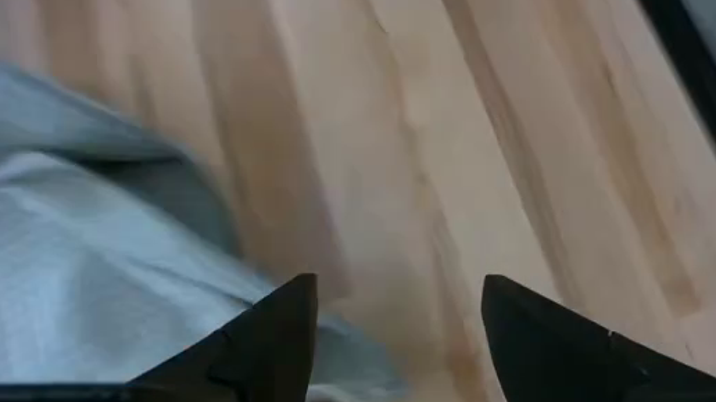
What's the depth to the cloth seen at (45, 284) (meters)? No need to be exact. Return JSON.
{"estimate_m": 0.21}
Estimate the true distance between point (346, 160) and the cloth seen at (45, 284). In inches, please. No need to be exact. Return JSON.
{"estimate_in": 6}
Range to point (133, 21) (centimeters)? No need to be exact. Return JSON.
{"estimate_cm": 26}
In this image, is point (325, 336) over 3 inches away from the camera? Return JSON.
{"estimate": true}
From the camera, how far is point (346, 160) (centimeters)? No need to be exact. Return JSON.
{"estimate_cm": 23}
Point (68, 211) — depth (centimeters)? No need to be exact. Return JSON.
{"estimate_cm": 21}
